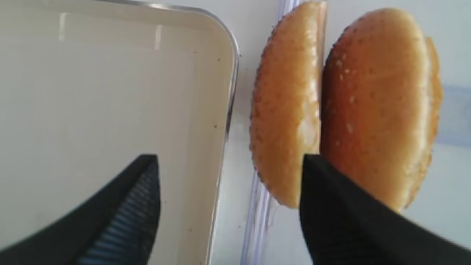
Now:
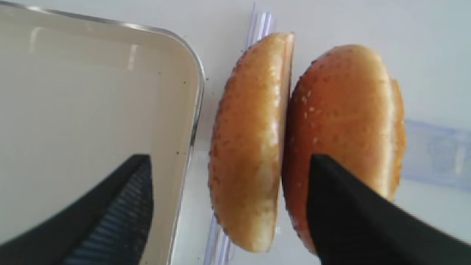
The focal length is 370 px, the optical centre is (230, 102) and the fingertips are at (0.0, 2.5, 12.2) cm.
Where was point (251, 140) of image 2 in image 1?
[291, 99]
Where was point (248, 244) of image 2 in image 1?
[292, 197]
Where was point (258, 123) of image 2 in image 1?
[297, 83]
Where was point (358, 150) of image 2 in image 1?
[395, 103]
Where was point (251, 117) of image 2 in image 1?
[289, 78]
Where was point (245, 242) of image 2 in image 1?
[289, 195]
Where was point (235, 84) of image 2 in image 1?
[272, 50]
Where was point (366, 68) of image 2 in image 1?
[400, 27]
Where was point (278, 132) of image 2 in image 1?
[317, 90]
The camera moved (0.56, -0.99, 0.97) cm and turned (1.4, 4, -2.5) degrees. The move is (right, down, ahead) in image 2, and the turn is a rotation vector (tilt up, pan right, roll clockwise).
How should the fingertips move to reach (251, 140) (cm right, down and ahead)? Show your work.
Same point in image 1: (291, 99)
Lens distortion: small
Corrected for the turn = (291, 99) rotated by (-1.4, -4, 2.5) degrees = (265, 110)
Shift in y = 110 - 140 = -30 px
Pixels from centre = 110 - 102 = 8 px
Depth = (focal length * move down - pixels from centre * move ahead) / shift = (370 * (-0.99) - 8 * 0.97) / (-30) = (-366.3 - 7.76) / (-30) = -374.06 / (-30) = 12.5 cm
Right of the camera = (x - centre x) * depth / focal length = (251 - 230) * 12.5 / 370 = 0.7 cm
Down from the camera = (y - centre y) * depth / focal length = (140 - 102) * 12.5 / 370 = 1.3 cm
Offset = (right, down, depth) - fingertips = (0.7, 1.3, 12.5) - (0.0, 2.5, 12.2) = (0.7, -1.2, 0.3) cm
Would the fingertips close on that exact spot? maybe
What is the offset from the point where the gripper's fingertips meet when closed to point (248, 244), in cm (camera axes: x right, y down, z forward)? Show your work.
Same point in image 1: (292, 197)
Lens distortion: small
Corrected for the turn = (292, 197) rotated by (-1.4, -4, 2.5) degrees = (262, 208)
Shift in y = 208 - 244 = -36 px
Pixels from centre = 208 - 102 = 106 px
Depth = (focal length * move down - pixels from centre * move ahead) / shift = (370 * (-0.99) - 106 * 0.97) / (-36) = (-366.3 - 102.82) / (-36) = -469.12 / (-36) = 13.0 cm
Right of the camera = (x - centre x) * depth / focal length = (248 - 230) * 13.0 / 370 = 0.6 cm
Down from the camera = (y - centre y) * depth / focal length = (244 - 102) * 13.0 / 370 = 5.0 cm
Offset = (right, down, depth) - fingertips = (0.6, 5.0, 13.0) - (0.0, 2.5, 12.2) = (0.6, 2.5, 0.8) cm
Would the fingertips close on that exact spot? no
